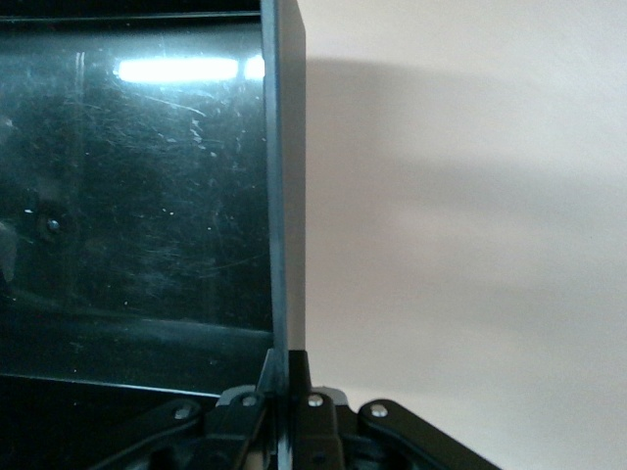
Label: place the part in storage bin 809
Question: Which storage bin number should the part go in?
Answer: Bin 809

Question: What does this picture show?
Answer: A black gripper is at the edge of a dark, shiny, scratched bin-like object, with a plain pale surface beside it.

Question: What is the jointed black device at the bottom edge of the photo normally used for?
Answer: It is a gripper, used for grasping and holding objects.

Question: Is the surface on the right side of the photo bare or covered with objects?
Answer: The pale surface on the right is bare.

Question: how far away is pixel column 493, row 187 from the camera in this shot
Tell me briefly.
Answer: Roughly 26 centimeters.

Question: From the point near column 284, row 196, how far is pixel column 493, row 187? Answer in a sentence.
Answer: The distance is about 20 centimeters.

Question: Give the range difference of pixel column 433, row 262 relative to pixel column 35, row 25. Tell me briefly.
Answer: Roughly 10 centimeters.

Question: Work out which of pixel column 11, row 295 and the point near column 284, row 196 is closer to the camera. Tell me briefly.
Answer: Should be the point near column 284, row 196.

